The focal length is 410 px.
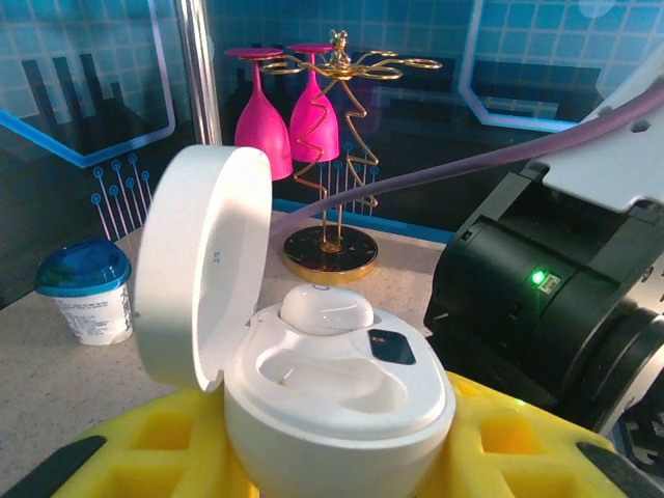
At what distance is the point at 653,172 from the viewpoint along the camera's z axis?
147 millimetres

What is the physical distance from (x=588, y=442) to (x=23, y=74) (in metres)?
0.680

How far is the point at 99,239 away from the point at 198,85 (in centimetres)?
42.9

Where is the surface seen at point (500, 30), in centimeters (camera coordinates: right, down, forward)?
(25.0, -32.3, 59.4)

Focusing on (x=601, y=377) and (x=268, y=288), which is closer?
(x=601, y=377)

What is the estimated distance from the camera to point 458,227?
0.768m

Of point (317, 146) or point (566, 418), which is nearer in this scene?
point (566, 418)

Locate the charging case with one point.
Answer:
(342, 410)

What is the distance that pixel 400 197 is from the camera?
781 mm

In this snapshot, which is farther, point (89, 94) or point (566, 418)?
point (89, 94)

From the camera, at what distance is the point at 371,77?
447 millimetres

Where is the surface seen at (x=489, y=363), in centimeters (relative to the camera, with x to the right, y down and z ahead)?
(6.9, 5.1, 17.7)

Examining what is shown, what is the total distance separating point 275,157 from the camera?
1.871 feet

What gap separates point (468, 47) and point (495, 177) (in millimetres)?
218

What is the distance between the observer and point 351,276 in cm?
61.6

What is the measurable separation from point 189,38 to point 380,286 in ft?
1.878

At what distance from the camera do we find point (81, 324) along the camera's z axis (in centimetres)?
46.7

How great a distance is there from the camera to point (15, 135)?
1.708 feet
